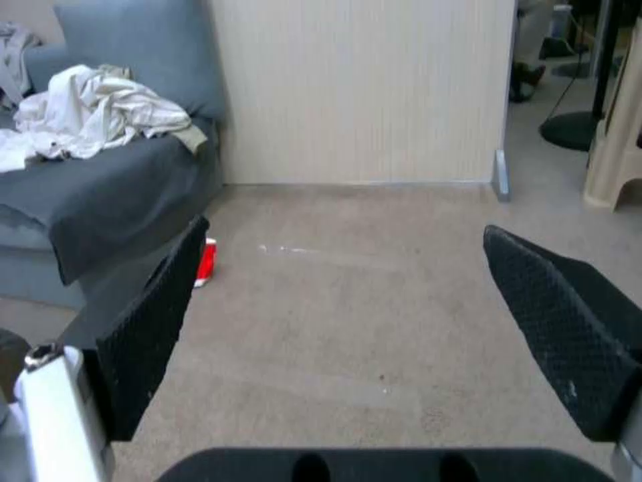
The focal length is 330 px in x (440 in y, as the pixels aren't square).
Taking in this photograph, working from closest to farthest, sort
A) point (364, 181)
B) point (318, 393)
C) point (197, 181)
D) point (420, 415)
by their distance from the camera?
point (420, 415) < point (318, 393) < point (197, 181) < point (364, 181)

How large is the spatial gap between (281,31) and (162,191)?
2.062ft

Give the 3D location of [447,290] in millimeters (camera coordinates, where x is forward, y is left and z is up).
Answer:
(856, -321, -94)

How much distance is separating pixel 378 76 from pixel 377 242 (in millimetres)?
495

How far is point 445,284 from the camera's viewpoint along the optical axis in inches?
34.28

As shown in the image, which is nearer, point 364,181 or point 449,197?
point 449,197

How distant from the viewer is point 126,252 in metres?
1.04

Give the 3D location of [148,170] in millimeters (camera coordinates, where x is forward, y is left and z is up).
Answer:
(1074, 580, 177)

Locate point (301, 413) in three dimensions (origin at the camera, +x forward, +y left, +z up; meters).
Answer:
(0.645, 0.043, -0.253)

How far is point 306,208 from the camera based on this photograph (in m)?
1.30

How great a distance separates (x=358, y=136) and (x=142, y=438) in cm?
104.0

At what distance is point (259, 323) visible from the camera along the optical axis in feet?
2.79

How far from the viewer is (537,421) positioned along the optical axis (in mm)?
571

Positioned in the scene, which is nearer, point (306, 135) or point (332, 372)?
point (332, 372)

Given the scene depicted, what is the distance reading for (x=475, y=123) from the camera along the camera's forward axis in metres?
1.20

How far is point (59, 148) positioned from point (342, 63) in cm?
99.6

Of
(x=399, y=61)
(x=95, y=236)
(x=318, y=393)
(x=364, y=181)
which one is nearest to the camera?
(x=318, y=393)

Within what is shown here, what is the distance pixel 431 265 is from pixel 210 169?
0.95m

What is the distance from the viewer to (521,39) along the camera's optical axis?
1827mm

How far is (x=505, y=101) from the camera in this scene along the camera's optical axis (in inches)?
45.45

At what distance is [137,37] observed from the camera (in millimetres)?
1236

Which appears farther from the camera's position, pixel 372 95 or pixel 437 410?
pixel 372 95

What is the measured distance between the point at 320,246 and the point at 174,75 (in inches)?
30.57
